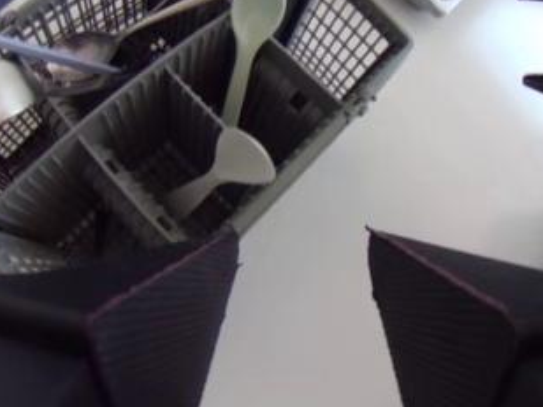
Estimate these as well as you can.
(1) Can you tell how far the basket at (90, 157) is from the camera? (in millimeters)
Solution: 166 mm
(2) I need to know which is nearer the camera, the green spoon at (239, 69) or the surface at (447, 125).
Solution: the green spoon at (239, 69)
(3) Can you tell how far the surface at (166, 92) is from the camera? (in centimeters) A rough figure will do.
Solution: 19 cm
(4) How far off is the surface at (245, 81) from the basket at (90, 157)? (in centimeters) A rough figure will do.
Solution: 9 cm
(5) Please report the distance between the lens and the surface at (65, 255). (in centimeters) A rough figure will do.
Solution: 22 cm
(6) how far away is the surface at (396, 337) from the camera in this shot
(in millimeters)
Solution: 88 mm
